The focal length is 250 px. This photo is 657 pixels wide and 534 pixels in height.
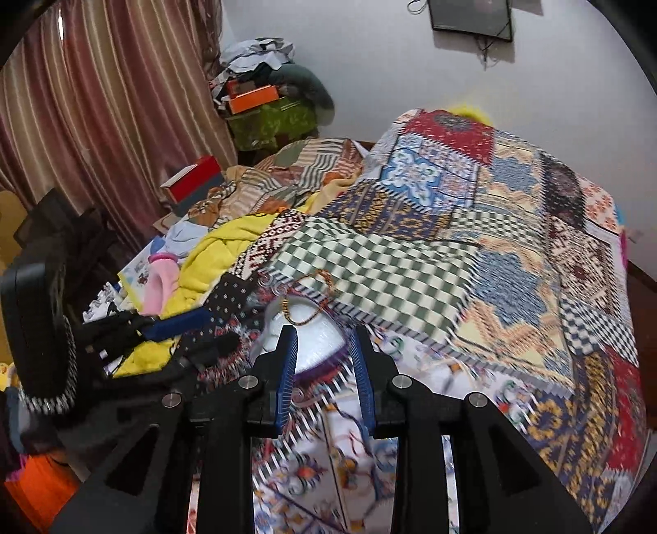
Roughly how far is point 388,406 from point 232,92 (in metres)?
1.717

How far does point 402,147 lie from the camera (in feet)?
1.676

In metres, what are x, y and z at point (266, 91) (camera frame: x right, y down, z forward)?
(-0.304, -1.013, 1.147)

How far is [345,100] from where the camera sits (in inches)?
53.43

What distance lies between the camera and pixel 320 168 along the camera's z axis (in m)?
0.938

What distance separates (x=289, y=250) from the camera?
346mm

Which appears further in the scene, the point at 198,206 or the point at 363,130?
the point at 363,130

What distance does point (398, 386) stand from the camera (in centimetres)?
7.5

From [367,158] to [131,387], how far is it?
2.099ft

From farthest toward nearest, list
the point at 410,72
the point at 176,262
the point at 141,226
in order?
the point at 141,226 → the point at 410,72 → the point at 176,262

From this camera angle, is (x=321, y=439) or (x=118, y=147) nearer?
(x=321, y=439)

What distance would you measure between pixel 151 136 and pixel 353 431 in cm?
181.7

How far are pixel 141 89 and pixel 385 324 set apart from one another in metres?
1.877

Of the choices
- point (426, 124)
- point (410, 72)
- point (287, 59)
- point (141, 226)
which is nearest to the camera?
point (426, 124)

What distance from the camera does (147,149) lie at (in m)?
1.219

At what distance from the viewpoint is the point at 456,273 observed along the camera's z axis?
270 millimetres

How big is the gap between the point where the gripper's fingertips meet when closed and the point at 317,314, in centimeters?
13.9

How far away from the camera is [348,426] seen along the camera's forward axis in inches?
8.15

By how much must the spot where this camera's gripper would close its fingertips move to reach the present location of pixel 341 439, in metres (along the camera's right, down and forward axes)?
(0.019, 0.120, 0.069)

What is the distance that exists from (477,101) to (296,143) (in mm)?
970

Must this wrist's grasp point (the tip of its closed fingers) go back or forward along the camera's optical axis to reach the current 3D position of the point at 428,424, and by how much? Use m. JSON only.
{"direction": "back", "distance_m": 0.072}

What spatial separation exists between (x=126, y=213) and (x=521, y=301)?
186.4 centimetres

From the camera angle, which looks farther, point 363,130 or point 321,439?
point 363,130

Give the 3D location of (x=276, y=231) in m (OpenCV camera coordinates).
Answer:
(-0.074, -0.068, 0.422)

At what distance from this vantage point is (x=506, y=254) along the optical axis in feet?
0.961

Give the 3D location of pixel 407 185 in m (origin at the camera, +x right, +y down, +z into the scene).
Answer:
(0.178, -0.176, 0.474)

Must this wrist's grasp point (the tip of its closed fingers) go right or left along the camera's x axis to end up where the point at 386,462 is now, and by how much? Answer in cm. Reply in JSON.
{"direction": "right", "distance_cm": 5.9}
